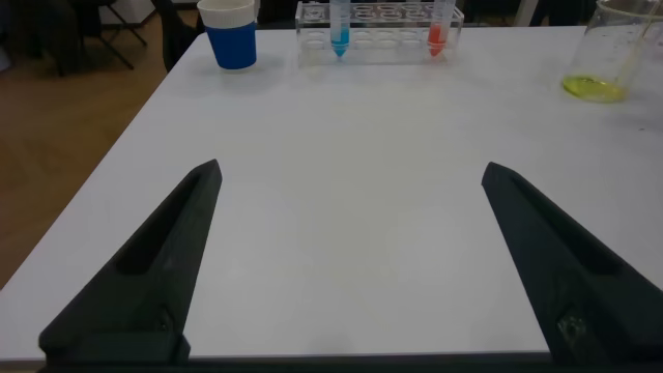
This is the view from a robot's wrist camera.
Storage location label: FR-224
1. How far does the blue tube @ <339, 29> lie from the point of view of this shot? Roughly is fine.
48 centimetres from the camera.
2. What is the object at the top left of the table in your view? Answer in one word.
Cup
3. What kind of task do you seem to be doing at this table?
Handling lab tubes and liquids
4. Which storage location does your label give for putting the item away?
FR-224
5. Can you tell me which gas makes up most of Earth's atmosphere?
Nitrogen
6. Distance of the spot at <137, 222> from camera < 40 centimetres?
Yep.
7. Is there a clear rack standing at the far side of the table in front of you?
Yes, there is.
